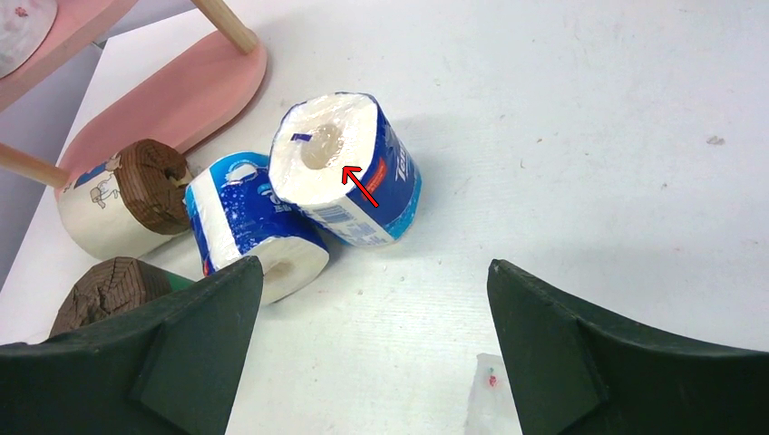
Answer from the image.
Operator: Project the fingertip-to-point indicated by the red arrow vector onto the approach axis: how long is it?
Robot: Approximately 5.4 inches.
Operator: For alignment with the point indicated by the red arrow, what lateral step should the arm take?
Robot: It comes to 1.0 inches to the left.
